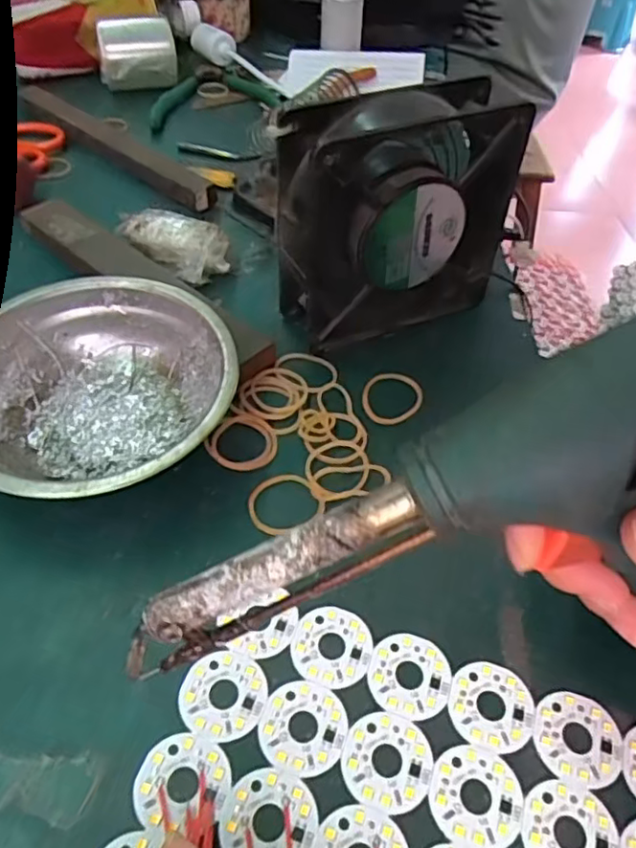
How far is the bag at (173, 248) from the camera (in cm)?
38.7
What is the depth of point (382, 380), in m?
0.325
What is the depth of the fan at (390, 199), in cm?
32.9
